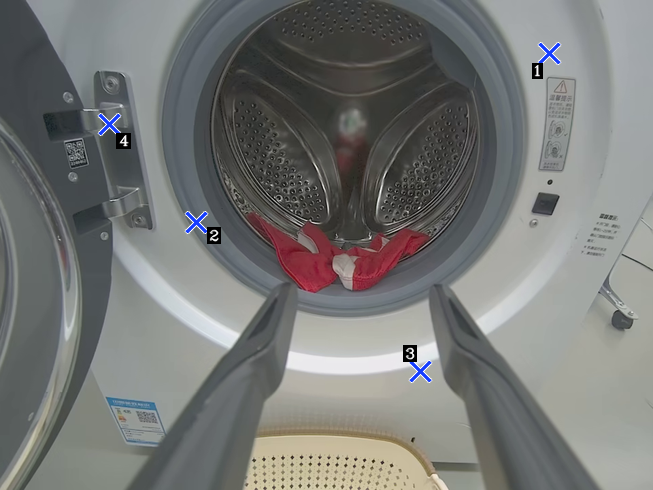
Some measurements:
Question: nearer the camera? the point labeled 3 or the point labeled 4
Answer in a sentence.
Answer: The point labeled 4 is closer to the camera.

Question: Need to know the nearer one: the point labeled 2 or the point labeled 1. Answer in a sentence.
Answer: It looks like the point labeled 1 is nearer.

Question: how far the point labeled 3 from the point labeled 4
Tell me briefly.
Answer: Estimated: 398 mm.

